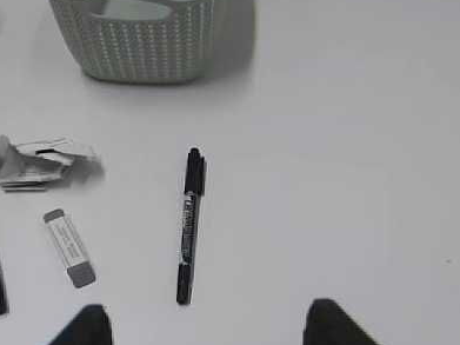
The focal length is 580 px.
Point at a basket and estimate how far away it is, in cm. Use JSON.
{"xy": [137, 31], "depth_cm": 46.2}
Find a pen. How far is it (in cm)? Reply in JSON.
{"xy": [190, 224], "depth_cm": 41.1}
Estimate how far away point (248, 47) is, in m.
0.553
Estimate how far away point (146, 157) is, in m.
0.464
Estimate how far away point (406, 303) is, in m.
0.381
